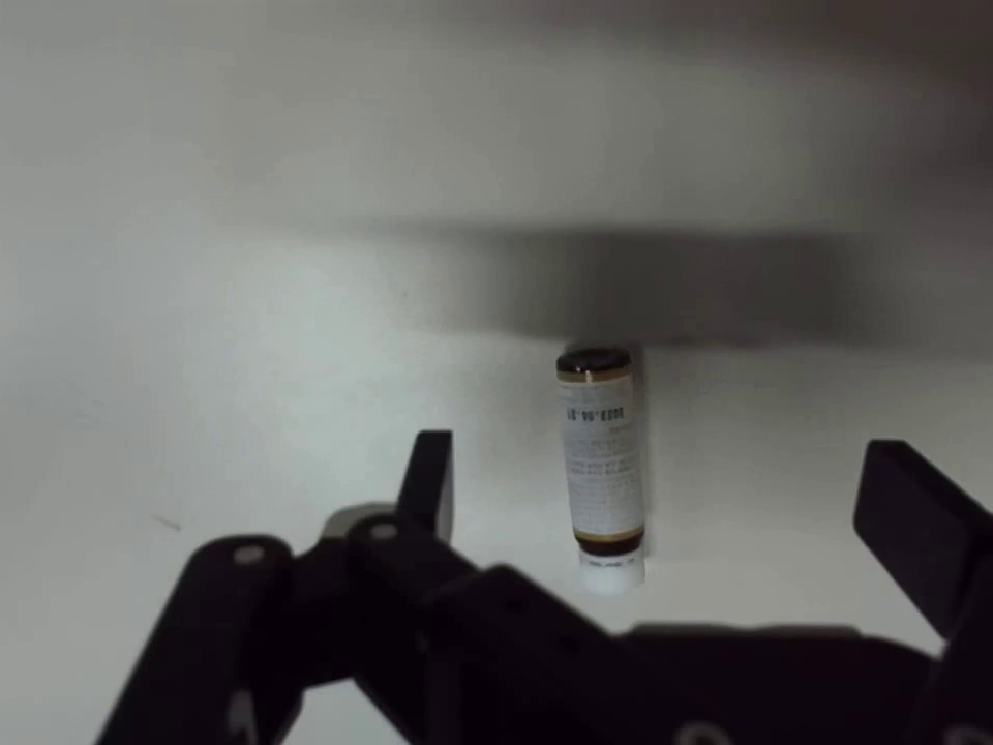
The span of the bottle from edge to edge is 2.4 cm.
The estimated length of the bottle is 8.5 cm.
